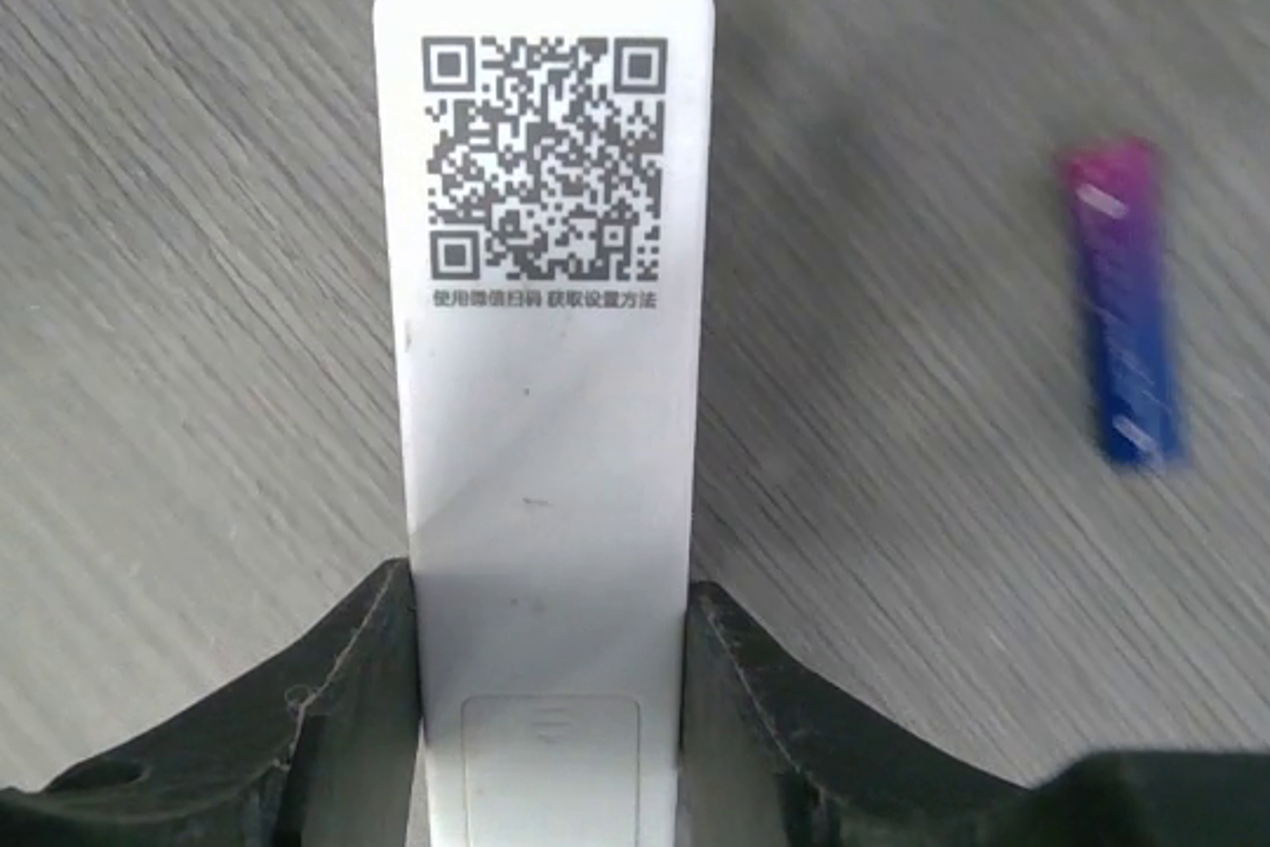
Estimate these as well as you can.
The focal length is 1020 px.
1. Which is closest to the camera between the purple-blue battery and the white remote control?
white remote control
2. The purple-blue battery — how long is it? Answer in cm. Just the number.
4.3
